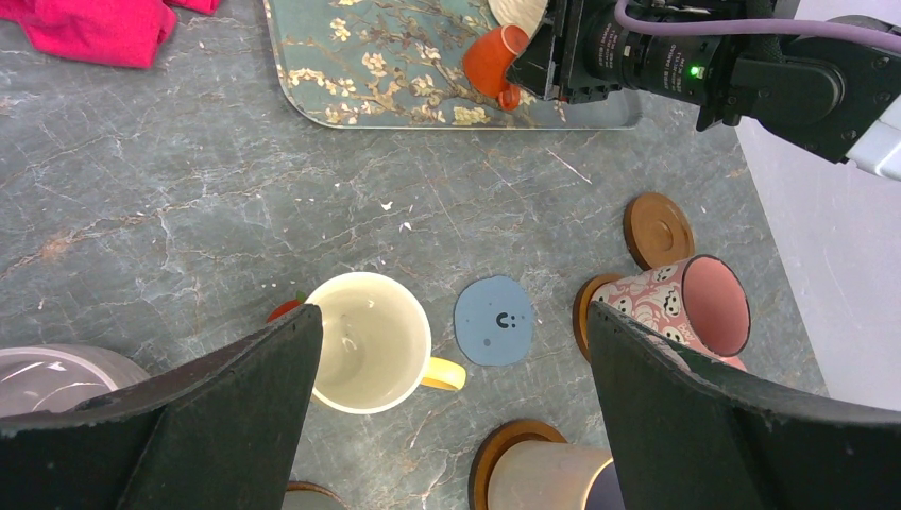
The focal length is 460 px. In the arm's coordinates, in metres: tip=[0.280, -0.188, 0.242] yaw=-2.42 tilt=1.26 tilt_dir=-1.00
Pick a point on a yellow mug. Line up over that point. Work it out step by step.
Yellow mug: at (376, 361)
Spot straight below the gripper: (319, 374)
Offset right in the image: about 0.036 m
Offset up in the image: about 0.009 m
Image right, in the arm's axes = (cos(yaw), sin(yaw)) = (cos(-2.42), sin(-2.42)) = (-0.751, -0.661)
Image up, in the arm's axes = (-sin(yaw), cos(yaw)) = (0.661, -0.751)
Move = offset right * image right + offset up * image up = 0.036 * (-0.751, -0.661) + 0.009 * (0.661, -0.751) = (-0.021, -0.031) m
Target = tip + move = (0.280, -0.188) + (-0.021, -0.031) = (0.259, -0.219) m
Length of the move = sqrt((-0.021)^2 + (-0.031)^2) = 0.037 m
Lined up to begin with (within 0.02 m)? 0.037 >= 0.02, so no
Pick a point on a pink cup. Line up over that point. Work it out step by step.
Pink cup: at (683, 298)
Spot straight below the gripper: (319, 374)
Offset right in the image: about 0.254 m
Offset up in the image: about 0.057 m
Image right, in the arm's axes = (cos(yaw), sin(yaw)) = (cos(-2.42), sin(-2.42)) = (-0.751, -0.661)
Image up, in the arm's axes = (-sin(yaw), cos(yaw)) = (0.661, -0.751)
Move = offset right * image right + offset up * image up = 0.254 * (-0.751, -0.661) + 0.057 * (0.661, -0.751) = (-0.153, -0.211) m
Target = tip + move = (0.280, -0.188) + (-0.153, -0.211) = (0.127, -0.399) m
Length of the move = sqrt((-0.153)^2 + (-0.211)^2) = 0.261 m
Lined up to begin with (within 0.02 m)? 0.261 >= 0.02, so no
